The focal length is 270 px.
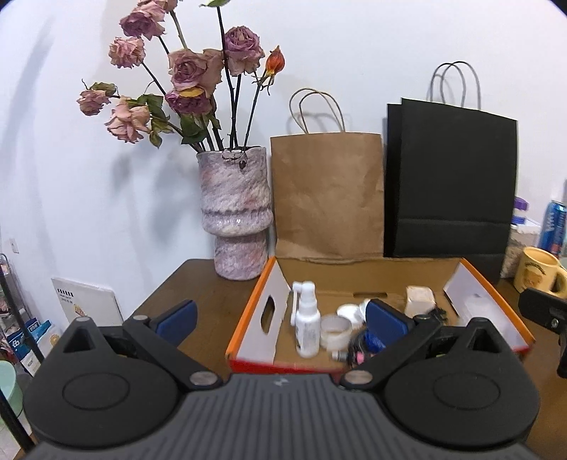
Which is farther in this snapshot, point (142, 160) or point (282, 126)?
point (142, 160)

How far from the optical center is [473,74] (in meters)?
0.380

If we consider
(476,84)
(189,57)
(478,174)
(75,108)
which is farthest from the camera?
(75,108)

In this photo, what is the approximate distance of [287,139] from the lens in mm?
468

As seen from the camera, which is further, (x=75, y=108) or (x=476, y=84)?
(x=75, y=108)

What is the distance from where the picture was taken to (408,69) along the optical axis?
41.2cm

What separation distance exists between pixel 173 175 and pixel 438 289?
0.606m

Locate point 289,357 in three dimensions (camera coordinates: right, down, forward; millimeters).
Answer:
(9, 151, 306)

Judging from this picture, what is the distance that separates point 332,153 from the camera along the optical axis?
0.448 meters

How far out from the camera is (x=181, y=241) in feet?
2.049

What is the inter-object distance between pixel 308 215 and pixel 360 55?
0.346 meters

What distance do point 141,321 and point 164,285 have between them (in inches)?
17.13

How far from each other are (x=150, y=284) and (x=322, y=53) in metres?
0.732

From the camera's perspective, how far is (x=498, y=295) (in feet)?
0.857

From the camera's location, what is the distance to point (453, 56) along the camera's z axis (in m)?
0.377

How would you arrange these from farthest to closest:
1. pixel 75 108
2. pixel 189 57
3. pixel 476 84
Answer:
1. pixel 75 108
2. pixel 476 84
3. pixel 189 57

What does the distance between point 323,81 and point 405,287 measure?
416 mm

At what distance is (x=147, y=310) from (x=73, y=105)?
0.679 meters

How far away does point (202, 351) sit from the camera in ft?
1.039

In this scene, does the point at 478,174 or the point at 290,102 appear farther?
the point at 290,102

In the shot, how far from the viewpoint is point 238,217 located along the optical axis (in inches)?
17.43

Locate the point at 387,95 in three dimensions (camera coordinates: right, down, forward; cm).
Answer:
(20.9, -28.0, 44.1)

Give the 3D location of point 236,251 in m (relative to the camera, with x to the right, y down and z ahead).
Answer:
(-0.084, 0.026, 0.478)
